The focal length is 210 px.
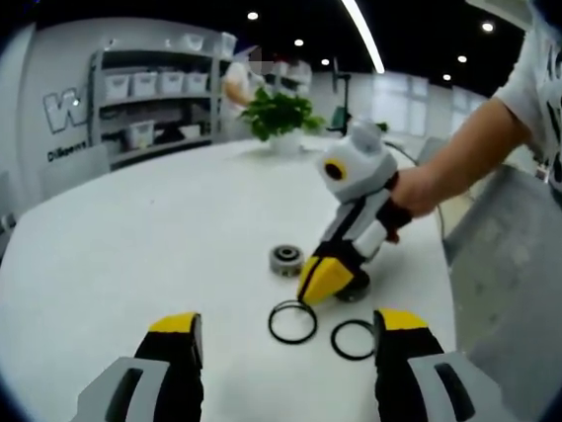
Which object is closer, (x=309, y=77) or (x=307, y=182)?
(x=307, y=182)

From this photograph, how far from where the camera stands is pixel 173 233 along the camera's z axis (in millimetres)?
308

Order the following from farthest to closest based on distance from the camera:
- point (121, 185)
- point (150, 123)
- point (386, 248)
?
point (150, 123), point (121, 185), point (386, 248)

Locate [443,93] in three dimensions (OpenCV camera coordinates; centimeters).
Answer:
(392.9, -291.9, 335.2)

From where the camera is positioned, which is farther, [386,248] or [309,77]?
[309,77]

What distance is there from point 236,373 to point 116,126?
2.716 m

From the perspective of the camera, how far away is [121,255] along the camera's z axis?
244 mm

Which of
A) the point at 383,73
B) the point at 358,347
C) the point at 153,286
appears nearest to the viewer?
the point at 358,347

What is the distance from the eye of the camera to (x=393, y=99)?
4.148 meters

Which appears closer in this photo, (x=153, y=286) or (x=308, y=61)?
(x=153, y=286)

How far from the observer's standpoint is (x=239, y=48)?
276.1 cm

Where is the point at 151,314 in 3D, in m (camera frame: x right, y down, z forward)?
(-0.133, 0.104, 0.165)

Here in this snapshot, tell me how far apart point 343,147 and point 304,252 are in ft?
0.480

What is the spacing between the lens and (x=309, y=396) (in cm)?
10.9

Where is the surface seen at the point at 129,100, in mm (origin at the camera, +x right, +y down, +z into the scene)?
(-1409, -1044, 1381)

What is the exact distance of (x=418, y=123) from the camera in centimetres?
399.3

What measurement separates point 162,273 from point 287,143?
0.780m

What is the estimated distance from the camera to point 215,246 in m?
0.283

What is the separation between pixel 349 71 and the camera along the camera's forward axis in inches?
176.18

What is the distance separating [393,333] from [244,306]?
15.2 centimetres

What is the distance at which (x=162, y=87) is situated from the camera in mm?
1632

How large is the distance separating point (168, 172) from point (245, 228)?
51.7 centimetres

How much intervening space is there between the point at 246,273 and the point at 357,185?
15.9cm
